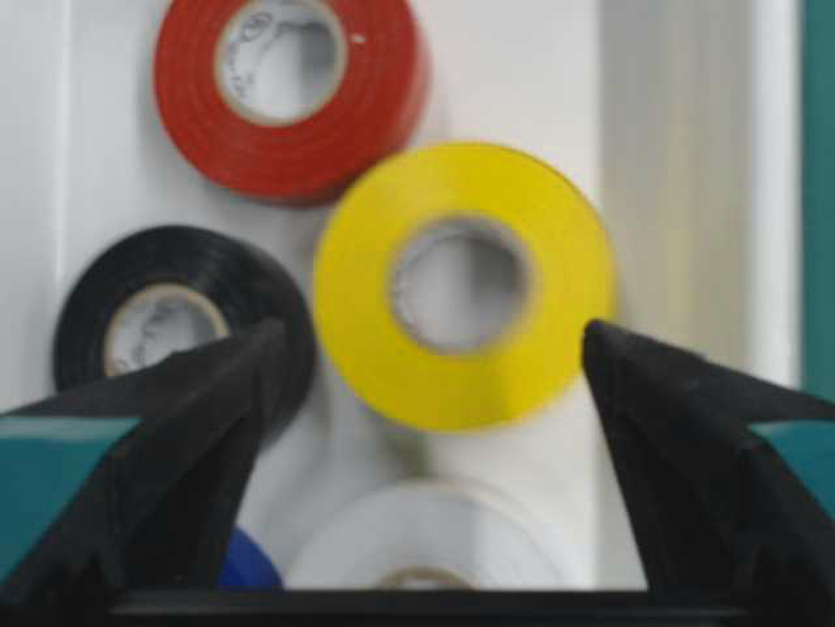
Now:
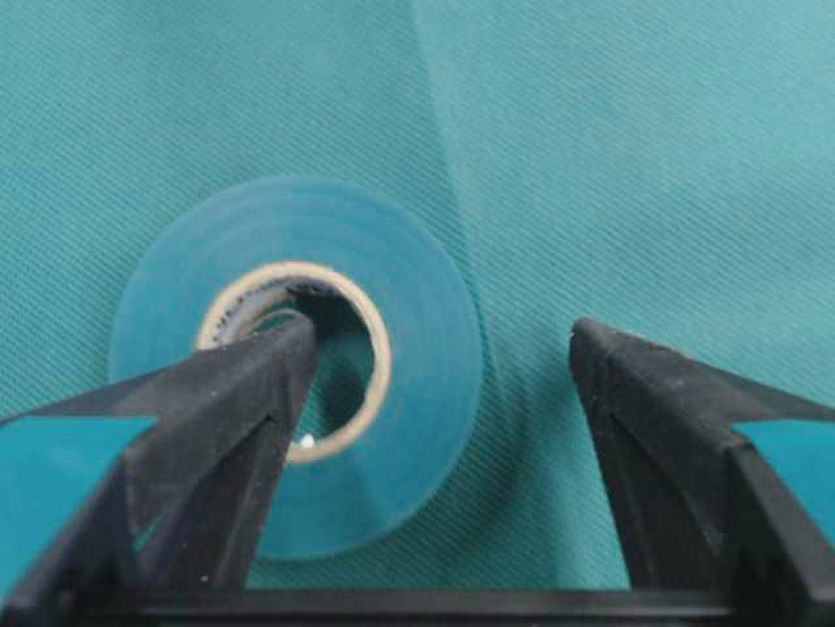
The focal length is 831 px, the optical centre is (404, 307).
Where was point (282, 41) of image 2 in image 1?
out of view
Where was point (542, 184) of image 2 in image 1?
out of view
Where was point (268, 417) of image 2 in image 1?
on the gripper
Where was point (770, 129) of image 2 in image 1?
out of view
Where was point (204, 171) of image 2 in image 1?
out of view
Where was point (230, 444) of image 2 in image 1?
on the gripper
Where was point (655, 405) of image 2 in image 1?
on the gripper
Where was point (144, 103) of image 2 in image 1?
out of view
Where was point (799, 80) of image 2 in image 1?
out of view
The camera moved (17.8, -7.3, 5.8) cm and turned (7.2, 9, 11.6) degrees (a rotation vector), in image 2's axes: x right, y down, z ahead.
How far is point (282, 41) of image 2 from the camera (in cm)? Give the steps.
Same point in image 1: out of view, so can't triangulate
Estimated depth ≈ 18.4 cm
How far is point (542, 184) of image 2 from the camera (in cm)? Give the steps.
Same point in image 1: out of view, so can't triangulate
Estimated depth ≈ 17.6 cm
